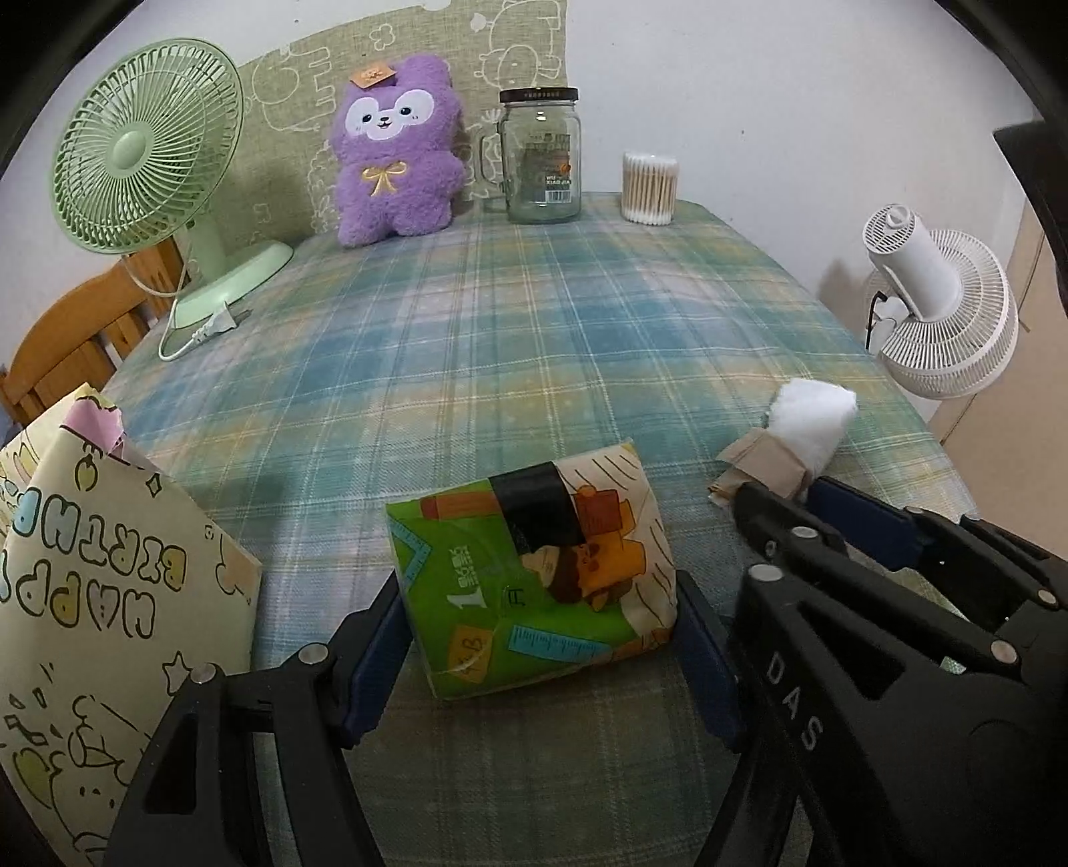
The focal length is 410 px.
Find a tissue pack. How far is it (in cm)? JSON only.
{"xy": [541, 587], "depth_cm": 9.8}
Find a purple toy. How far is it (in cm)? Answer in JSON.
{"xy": [394, 154], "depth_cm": 28.3}
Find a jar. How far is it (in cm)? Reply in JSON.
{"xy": [541, 161], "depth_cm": 29.8}
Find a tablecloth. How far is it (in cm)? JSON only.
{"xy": [535, 347], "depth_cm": 20.6}
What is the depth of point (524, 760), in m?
0.092
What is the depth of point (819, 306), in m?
0.246
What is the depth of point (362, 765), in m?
0.089
